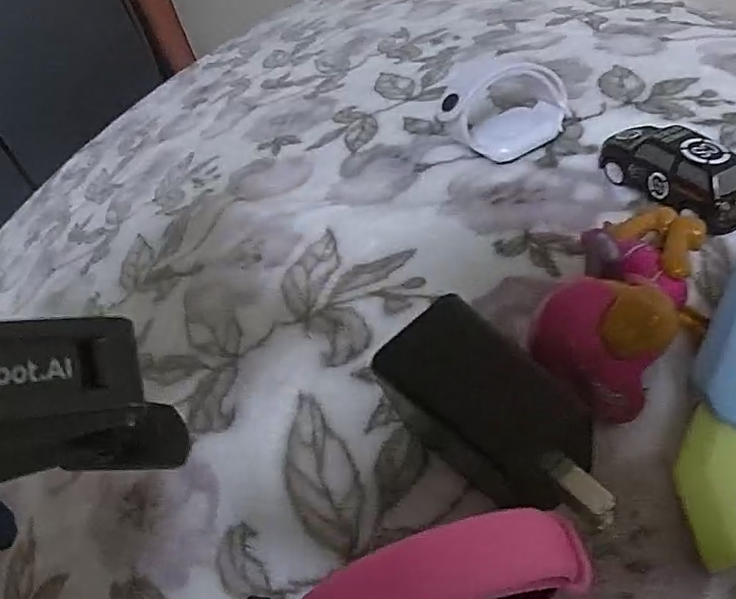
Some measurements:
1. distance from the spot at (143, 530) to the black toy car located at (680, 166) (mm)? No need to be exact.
~238mm
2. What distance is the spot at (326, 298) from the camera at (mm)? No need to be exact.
~227mm
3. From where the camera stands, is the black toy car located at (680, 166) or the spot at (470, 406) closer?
the spot at (470, 406)
